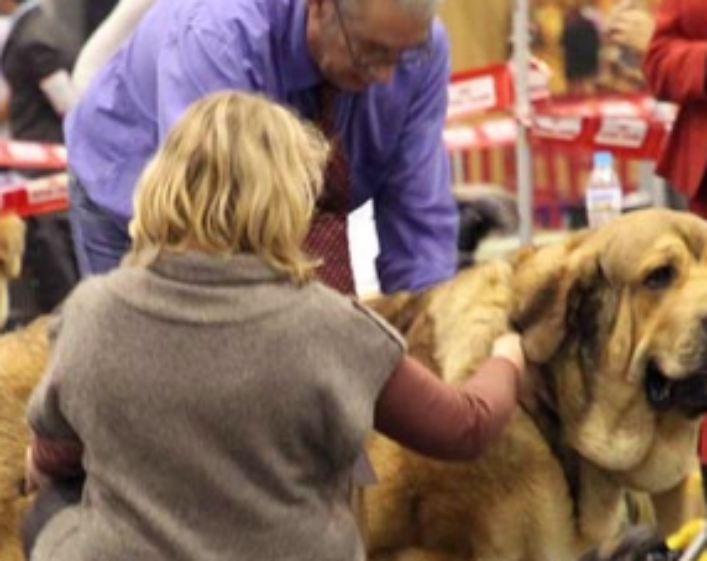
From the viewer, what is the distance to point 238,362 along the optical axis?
7942 mm

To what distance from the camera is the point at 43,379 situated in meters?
8.17

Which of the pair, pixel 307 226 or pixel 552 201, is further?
pixel 552 201

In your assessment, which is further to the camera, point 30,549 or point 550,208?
point 550,208

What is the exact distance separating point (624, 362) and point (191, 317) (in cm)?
127

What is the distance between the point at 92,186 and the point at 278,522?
1.24 m

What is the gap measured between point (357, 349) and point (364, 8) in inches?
24.3

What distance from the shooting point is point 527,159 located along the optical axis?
14.3 metres

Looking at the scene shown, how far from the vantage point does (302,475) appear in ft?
26.5

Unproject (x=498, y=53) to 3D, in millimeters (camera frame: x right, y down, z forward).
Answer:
(822, -1293, 30177)

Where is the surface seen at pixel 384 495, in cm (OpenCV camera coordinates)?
(5, 36, 891)

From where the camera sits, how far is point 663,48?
11547 millimetres

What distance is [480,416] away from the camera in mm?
8214

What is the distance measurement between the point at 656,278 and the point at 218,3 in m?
1.00

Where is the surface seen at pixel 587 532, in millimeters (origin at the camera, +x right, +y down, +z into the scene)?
(396, 427, 8985)

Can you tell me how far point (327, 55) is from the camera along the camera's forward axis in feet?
27.9

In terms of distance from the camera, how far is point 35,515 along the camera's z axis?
8501 millimetres

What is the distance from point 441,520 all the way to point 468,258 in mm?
6335

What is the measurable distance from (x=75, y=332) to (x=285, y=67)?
0.77 metres

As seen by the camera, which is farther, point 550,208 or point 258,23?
point 550,208

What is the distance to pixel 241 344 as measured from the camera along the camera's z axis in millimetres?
7949
